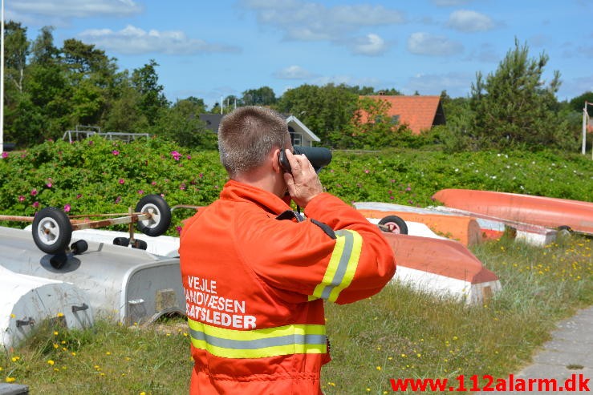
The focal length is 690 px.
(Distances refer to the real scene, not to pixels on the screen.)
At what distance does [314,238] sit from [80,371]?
322cm

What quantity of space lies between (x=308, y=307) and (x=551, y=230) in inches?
409

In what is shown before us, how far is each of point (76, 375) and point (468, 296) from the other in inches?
166

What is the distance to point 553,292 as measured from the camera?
8211mm

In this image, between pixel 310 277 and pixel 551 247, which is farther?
pixel 551 247

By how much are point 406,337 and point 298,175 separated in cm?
400

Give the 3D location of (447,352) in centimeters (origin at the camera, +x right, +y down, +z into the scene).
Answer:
(126, 130, 578)

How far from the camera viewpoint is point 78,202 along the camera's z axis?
31.0ft

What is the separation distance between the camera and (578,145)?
2419cm

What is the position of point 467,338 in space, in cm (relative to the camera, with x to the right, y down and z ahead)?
(153, 127, 620)

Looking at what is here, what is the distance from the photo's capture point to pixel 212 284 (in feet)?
7.55

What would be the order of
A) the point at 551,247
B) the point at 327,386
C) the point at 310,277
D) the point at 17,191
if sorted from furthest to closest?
1. the point at 551,247
2. the point at 17,191
3. the point at 327,386
4. the point at 310,277

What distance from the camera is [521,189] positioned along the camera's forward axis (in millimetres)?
16750

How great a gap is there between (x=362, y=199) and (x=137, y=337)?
863 cm

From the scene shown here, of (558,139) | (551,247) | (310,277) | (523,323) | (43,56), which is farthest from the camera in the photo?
(43,56)

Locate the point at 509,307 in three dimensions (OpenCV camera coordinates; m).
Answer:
(2.29, 1.18, 7.41)

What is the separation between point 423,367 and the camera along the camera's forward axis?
547 cm

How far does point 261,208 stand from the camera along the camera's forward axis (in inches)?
90.8

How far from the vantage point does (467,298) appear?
23.9 feet

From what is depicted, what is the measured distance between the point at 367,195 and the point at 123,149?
198 inches

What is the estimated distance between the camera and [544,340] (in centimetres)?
671

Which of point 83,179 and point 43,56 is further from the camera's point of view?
point 43,56

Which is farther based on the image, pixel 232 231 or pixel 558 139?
pixel 558 139
